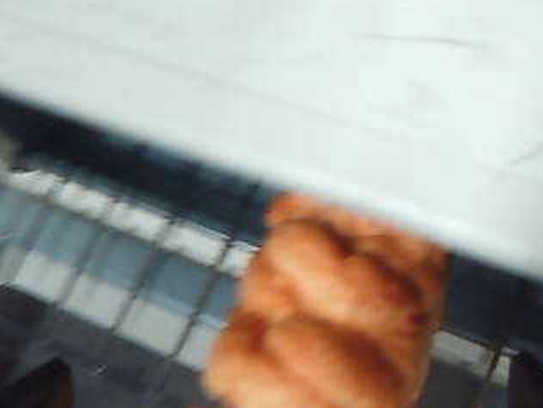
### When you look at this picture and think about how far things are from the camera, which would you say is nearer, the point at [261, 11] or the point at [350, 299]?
the point at [261, 11]

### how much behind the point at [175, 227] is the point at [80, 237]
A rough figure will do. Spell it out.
six centimetres

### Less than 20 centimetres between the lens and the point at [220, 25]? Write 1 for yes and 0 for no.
1

